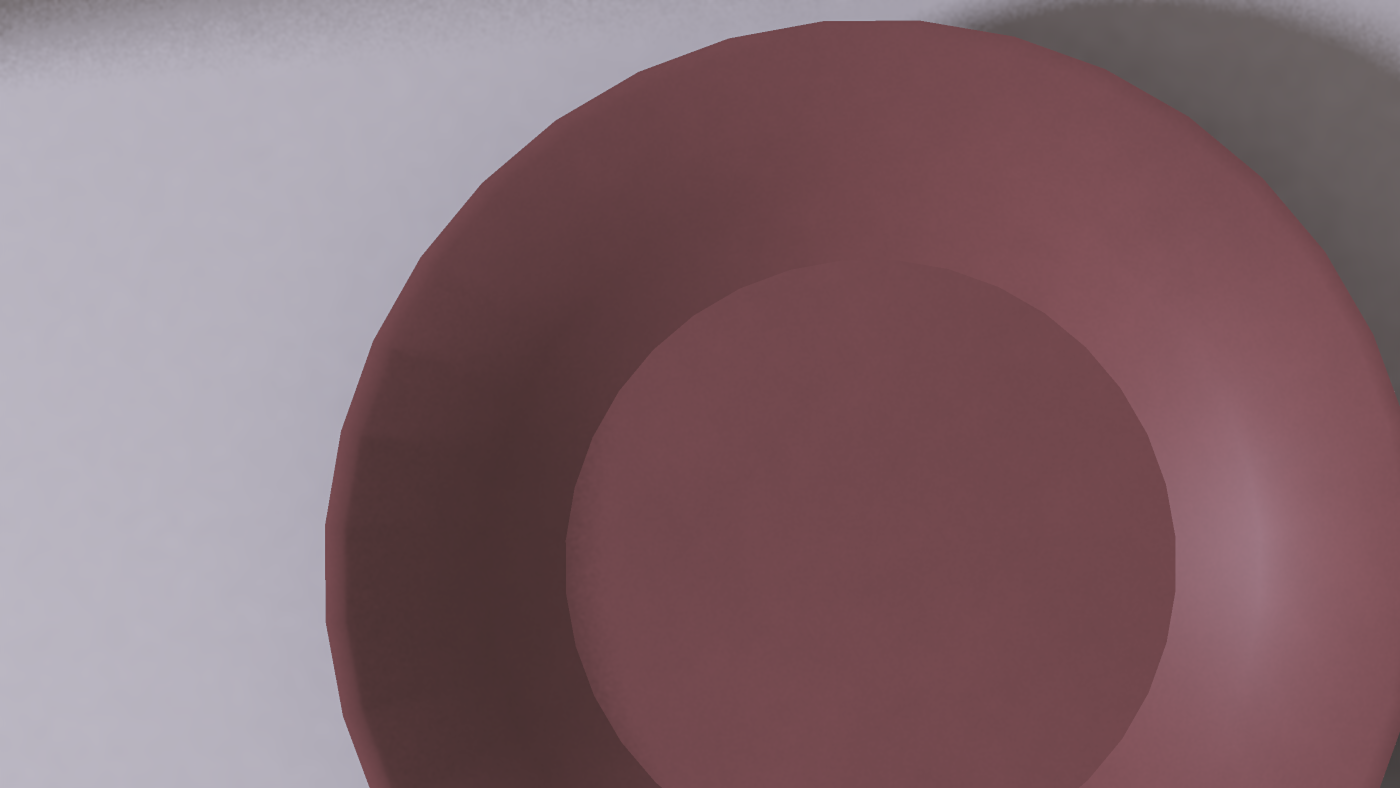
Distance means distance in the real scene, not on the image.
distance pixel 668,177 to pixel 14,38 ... 11.5 cm
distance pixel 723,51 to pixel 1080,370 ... 8.3 cm
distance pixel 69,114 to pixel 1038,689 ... 19.1 cm
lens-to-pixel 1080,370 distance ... 89.4 cm
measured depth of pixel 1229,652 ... 89.0 cm
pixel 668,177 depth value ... 88.3 cm
